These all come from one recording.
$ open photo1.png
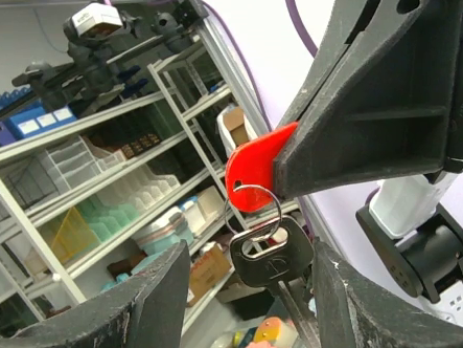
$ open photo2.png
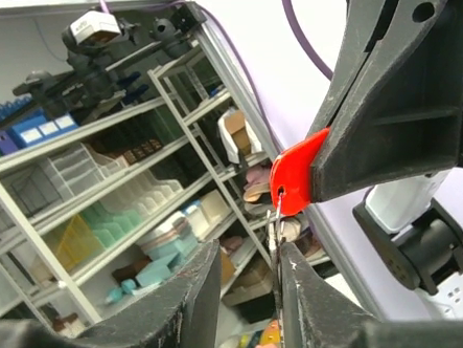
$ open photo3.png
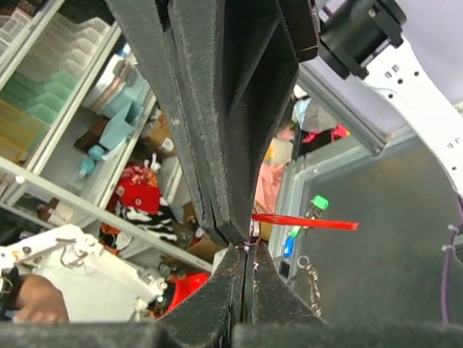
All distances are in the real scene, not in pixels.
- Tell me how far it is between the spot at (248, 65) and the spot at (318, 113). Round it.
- Around 211 centimeters.
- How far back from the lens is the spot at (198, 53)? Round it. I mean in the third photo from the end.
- Approximately 291 centimeters.
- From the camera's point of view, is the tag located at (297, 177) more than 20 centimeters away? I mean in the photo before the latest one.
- nope
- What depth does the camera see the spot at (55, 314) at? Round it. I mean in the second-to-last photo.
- Close to 223 centimeters.
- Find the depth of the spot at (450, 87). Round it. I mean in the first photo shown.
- It's about 16 centimeters away.
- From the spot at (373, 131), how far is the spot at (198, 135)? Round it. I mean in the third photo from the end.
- Around 274 centimeters, point to point.
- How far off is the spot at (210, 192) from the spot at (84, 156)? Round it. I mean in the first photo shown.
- About 91 centimeters apart.
